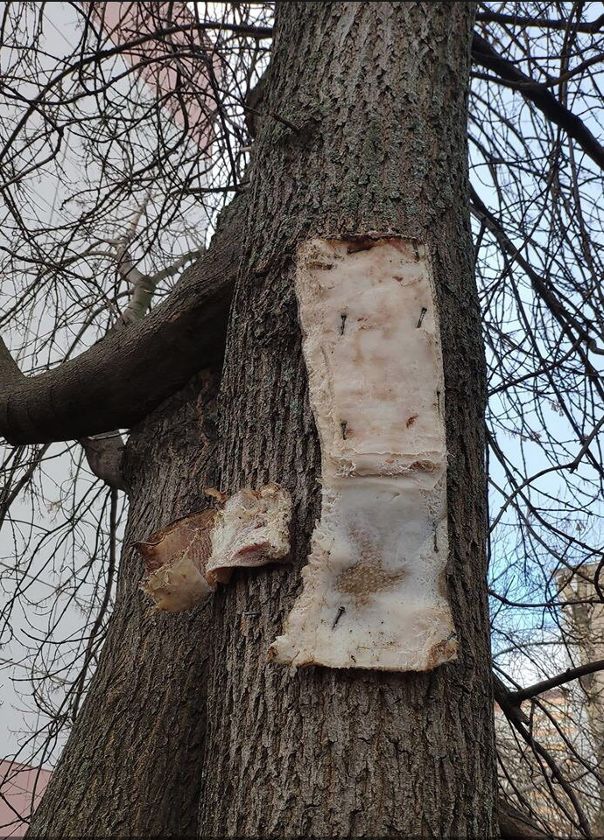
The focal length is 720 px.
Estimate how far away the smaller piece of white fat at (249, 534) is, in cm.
116.7
